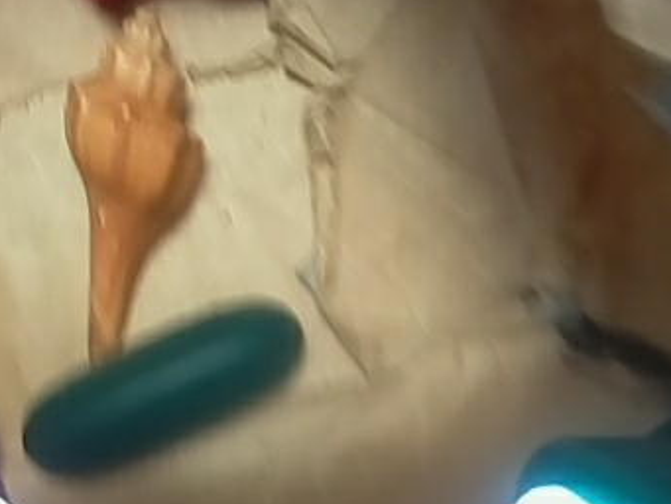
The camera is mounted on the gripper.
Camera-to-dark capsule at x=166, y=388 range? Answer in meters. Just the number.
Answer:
0.144
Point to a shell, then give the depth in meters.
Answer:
x=128, y=172, 0.146 m
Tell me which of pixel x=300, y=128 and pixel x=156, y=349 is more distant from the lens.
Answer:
pixel x=300, y=128
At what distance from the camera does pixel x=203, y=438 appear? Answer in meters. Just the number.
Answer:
0.165
